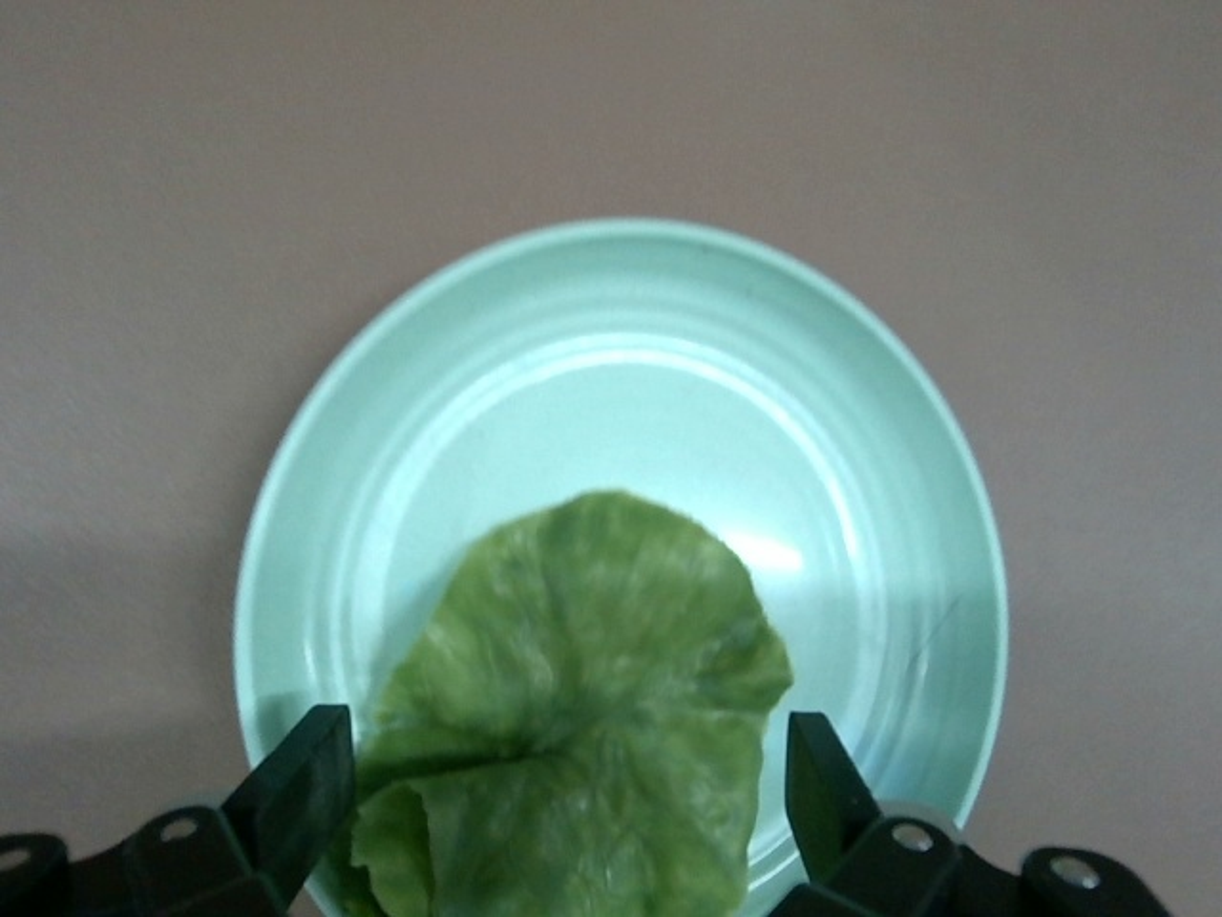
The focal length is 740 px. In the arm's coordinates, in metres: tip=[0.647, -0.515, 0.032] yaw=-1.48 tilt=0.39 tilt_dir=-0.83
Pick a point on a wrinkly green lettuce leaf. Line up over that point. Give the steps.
Wrinkly green lettuce leaf: pixel (575, 717)
Where the gripper would land: (551, 730)
Gap right in the image: about 0.006 m
Gap up in the image: about 0.002 m
Image right, in the arm's axes = (cos(yaw), sin(yaw)) = (cos(-1.48), sin(-1.48)) = (0.091, -0.996)
Image up, in the arm's axes = (-sin(yaw), cos(yaw)) = (0.996, 0.091)
Move = gap right * image right + gap up * image up = 0.006 * (0.091, -0.996) + 0.002 * (0.996, 0.091) = (0.003, -0.006) m
Goal = tip + move = (0.647, -0.515) + (0.003, -0.006) = (0.650, -0.521) m
Distance to move = sqrt(0.003^2 + (-0.006)^2) = 0.007 m
Already lined up (within 0.02 m)? 0.007 < 0.02, so yes
